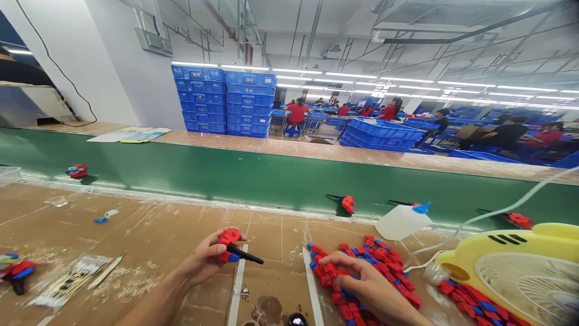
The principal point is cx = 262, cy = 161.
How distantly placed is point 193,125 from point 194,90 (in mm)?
413

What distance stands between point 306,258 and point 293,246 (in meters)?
0.046

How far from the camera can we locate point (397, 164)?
111.0 centimetres

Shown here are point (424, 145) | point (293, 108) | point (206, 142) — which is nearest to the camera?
point (206, 142)

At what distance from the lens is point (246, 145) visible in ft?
3.818

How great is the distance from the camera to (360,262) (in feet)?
0.870

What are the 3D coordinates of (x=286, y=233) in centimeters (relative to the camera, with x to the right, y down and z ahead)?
(7.7, 30.3, 45.1)

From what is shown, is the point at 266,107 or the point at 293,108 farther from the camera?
the point at 293,108

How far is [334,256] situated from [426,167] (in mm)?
1420

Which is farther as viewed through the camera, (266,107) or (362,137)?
(362,137)

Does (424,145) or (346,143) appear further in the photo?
(424,145)

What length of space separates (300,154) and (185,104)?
3.948 feet

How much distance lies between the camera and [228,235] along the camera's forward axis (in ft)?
1.007

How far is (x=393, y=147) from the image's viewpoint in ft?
4.890

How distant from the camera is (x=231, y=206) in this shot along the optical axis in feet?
1.769

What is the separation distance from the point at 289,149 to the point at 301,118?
2731 mm

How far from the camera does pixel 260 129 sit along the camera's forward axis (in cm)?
143.7

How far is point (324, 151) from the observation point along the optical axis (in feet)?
3.956

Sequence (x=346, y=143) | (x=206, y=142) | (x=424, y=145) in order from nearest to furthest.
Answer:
(x=206, y=142)
(x=346, y=143)
(x=424, y=145)

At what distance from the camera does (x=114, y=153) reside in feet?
4.949

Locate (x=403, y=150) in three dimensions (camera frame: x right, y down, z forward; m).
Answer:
(1.594, -0.176, 1.590)

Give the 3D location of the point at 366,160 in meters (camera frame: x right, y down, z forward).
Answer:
(0.805, -0.016, 1.088)

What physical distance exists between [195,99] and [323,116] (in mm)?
3039
